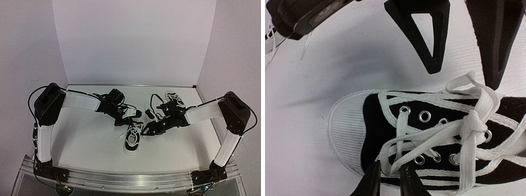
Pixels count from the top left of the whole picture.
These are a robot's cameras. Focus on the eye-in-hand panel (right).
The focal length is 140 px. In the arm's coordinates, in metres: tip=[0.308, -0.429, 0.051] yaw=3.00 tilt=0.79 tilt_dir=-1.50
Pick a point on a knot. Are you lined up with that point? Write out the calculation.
Knot: pixel (475, 120)
Spot straight below the gripper: (402, 158)
Error right in the image: about 0.052 m
Error up in the image: about 0.027 m
Image right, in the arm's axes = (cos(yaw), sin(yaw)) = (cos(3.00), sin(3.00)) = (-0.990, 0.141)
Image up, in the arm's axes = (-sin(yaw), cos(yaw)) = (-0.141, -0.990)
Move = error right * image right + error up * image up = 0.052 * (-0.990, 0.141) + 0.027 * (-0.141, -0.990) = (-0.055, -0.019) m
New position = tip + move = (0.308, -0.429) + (-0.055, -0.019) = (0.253, -0.448) m
Distance to move = sqrt((-0.055)^2 + (-0.019)^2) = 0.058 m
Lined up (within 0.02 m)? 0.058 >= 0.02, so no
